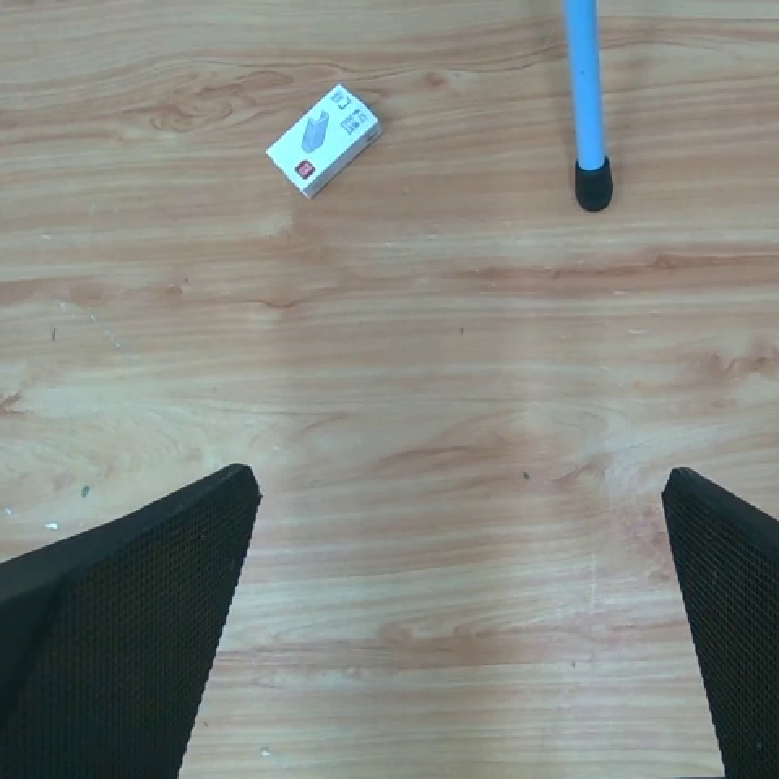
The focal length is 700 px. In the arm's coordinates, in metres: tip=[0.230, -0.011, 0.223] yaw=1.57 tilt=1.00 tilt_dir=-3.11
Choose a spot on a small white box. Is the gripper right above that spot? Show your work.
Small white box: pixel (336, 130)
Going straight down, the gripper lands at: (498, 478)
Offset right in the image ≈ -0.083 m
Offset up in the image ≈ 0.180 m
Image right, in the arm's axes = (cos(yaw), sin(yaw)) = (cos(1.57), sin(1.57)) = (0.001, 1.000)
Image up, in the arm's axes = (-sin(yaw), cos(yaw)) = (-1.000, 0.001)
Move = offset right × image right + offset up × image up = -0.083 × (0.001, 1.000) + 0.180 × (-1.000, 0.001) = (-0.180, -0.083) m
Target = tip + move = (0.230, -0.011) + (-0.180, -0.083) = (0.050, -0.094) m
Length of the move = √((-0.180)² + (-0.083)²) = 0.198 m
Lined up (within 0.02 m)? 0.198 ≥ 0.02, so no
